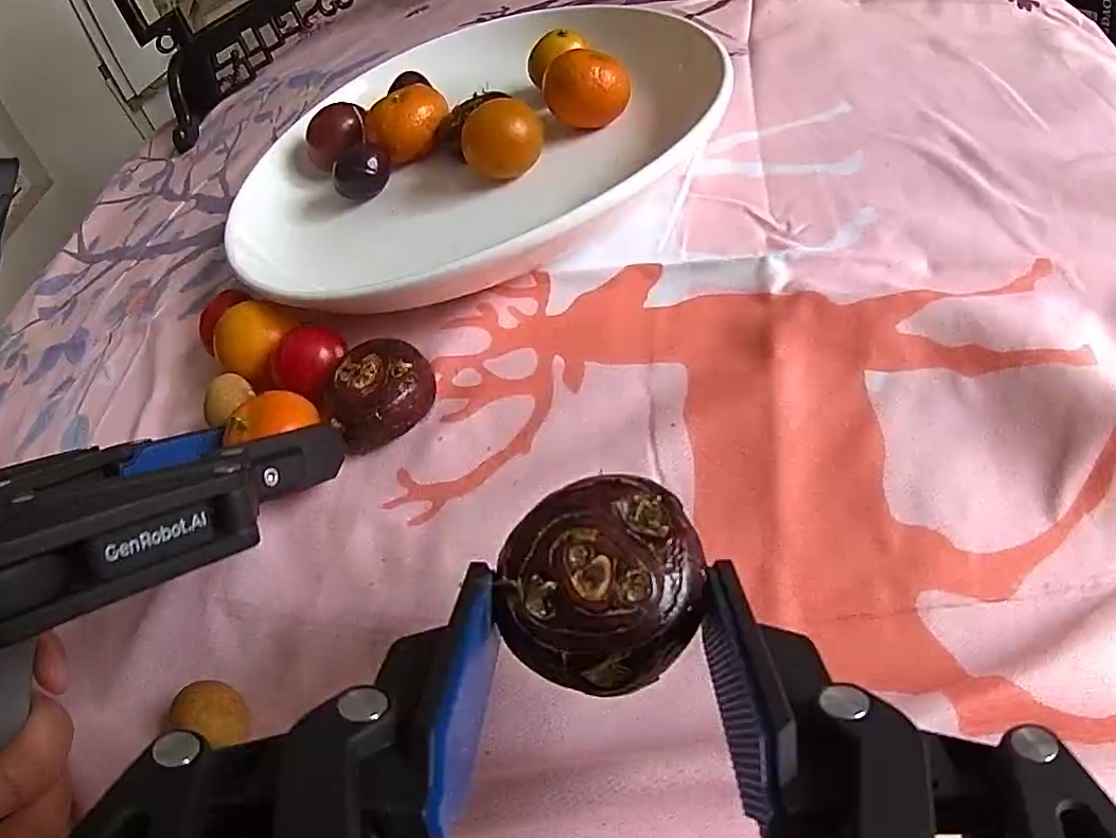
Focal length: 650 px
Question: the dark fruit at [600, 573] or the orange at [588, 89] nearer to camera
Tell me briefly.
Answer: Closer: the dark fruit

Question: Please check if the dark fruit at [600, 573]'s width goes beyond 6 centimeters.
Answer: no

